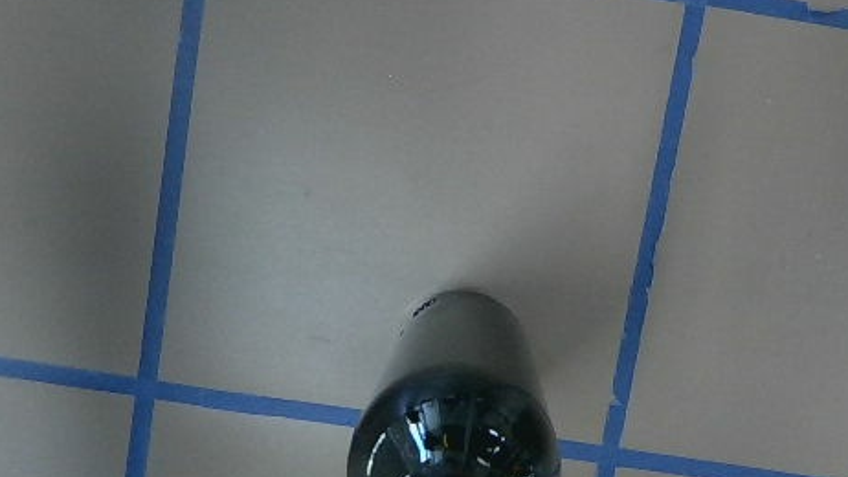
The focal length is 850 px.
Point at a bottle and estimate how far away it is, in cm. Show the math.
Position in the image: (452, 452)
Edge pixels: (347, 476), (558, 476)
Apparent size = 558 - 347 = 211 px
True size ≈ 7.0 cm
Distance from the camera = focal length * true size / apparent size = 850 * 7.0 / 211 = 28.2 cm
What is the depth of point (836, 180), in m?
0.430
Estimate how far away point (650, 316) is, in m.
0.436
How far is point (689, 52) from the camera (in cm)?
42.1
